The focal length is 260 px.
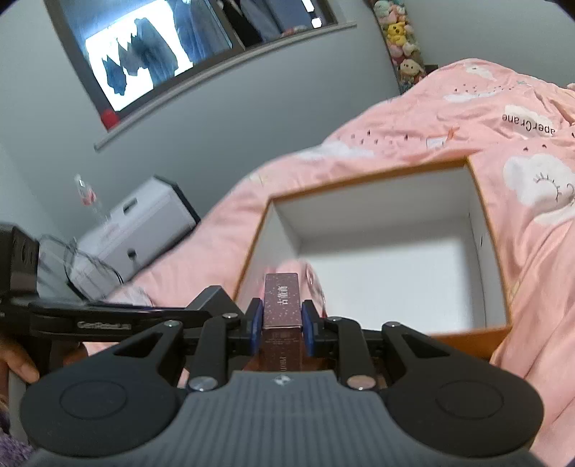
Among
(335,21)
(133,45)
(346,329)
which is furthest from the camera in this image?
(335,21)

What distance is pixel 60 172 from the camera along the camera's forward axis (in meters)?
0.99

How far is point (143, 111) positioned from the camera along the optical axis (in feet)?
3.66

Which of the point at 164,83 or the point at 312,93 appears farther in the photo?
the point at 312,93

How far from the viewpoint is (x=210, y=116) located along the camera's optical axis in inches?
50.92

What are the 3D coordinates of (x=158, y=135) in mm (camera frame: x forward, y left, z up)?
(1196, 638, 548)

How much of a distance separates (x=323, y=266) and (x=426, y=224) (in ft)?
0.58

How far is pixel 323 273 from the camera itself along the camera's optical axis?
0.42 meters

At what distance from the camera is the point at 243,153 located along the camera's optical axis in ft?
4.81

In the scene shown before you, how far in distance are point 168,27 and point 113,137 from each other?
35.39 inches

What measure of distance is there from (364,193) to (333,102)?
5.220ft

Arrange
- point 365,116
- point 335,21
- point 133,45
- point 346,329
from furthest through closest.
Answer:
point 335,21, point 133,45, point 365,116, point 346,329

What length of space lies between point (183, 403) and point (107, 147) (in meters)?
1.44

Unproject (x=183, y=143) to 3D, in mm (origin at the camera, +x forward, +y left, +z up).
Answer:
(1275, 522, 519)

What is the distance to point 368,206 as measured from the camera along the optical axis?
1.234ft

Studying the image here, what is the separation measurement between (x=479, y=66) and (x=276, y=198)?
46.12 inches

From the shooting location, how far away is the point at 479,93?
0.59 m

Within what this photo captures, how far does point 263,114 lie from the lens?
4.726 feet

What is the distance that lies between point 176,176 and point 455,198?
1313mm

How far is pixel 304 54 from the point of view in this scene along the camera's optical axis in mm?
1421

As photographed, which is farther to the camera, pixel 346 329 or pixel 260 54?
pixel 260 54

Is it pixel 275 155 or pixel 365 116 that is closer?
pixel 365 116

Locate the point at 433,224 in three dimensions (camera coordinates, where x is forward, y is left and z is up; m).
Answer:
(0.361, -0.228, 0.027)
